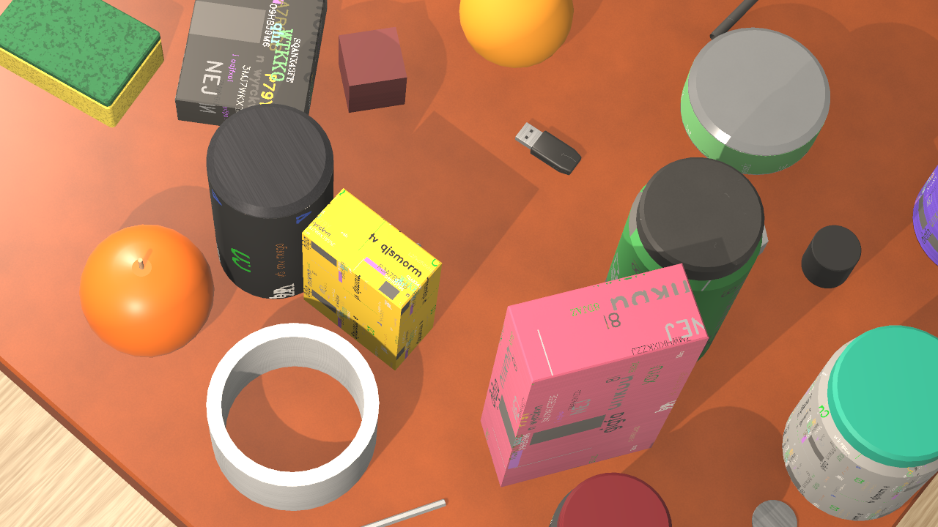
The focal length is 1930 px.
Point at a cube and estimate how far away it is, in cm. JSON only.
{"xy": [372, 69], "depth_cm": 112.1}
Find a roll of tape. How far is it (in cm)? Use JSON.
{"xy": [284, 353], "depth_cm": 106.3}
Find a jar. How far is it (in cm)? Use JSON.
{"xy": [868, 425], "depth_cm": 97.6}
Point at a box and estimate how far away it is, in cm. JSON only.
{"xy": [369, 278], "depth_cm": 100.3}
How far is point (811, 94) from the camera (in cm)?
113.4
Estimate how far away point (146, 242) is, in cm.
103.6
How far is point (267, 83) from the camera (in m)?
1.121
